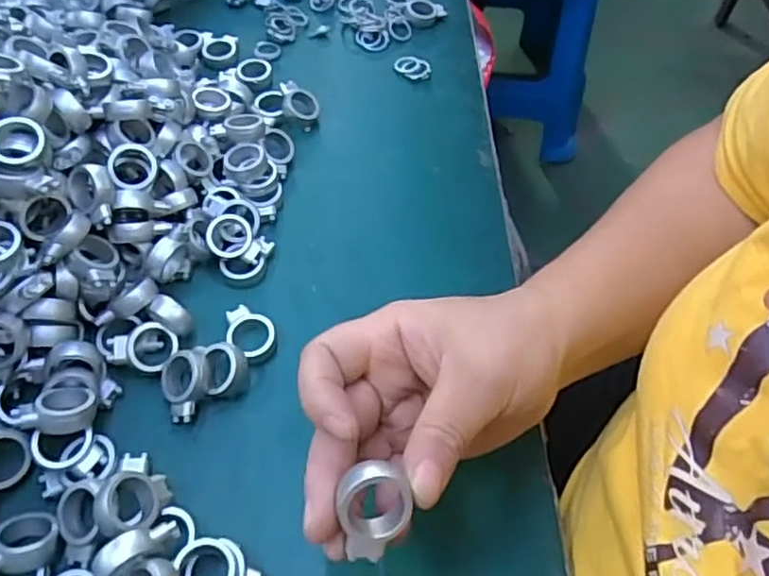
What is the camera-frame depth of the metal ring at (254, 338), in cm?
35.3
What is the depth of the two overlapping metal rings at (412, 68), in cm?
50.1
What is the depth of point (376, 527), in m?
0.223
